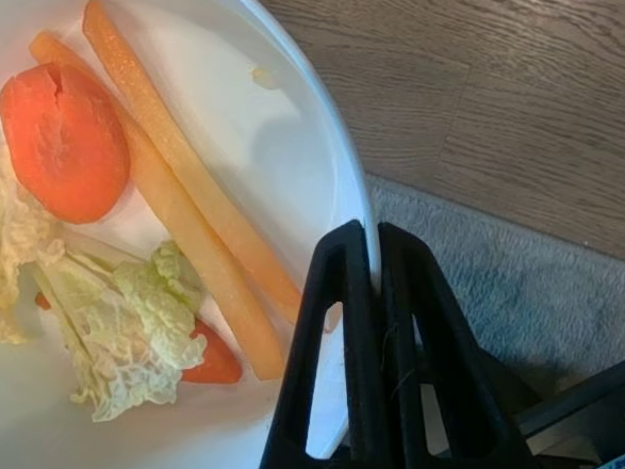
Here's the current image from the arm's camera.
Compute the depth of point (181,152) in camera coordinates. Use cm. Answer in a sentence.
The range from the camera to point (181,152) is 15.0 cm.
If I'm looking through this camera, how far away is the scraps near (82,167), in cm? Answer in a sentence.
The distance from the camera to the scraps near (82,167) is 15.3 cm.
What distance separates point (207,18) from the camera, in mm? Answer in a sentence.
Relative to the camera, point (207,18) sits at a depth of 139 mm.
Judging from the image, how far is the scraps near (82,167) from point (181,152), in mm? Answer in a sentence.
As the crow flies, the scraps near (82,167) to point (181,152) is 23 mm.
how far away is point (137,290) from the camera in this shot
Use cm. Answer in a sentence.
Looking through the camera, point (137,290) is about 15.5 cm away.
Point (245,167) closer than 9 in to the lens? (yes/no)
Yes
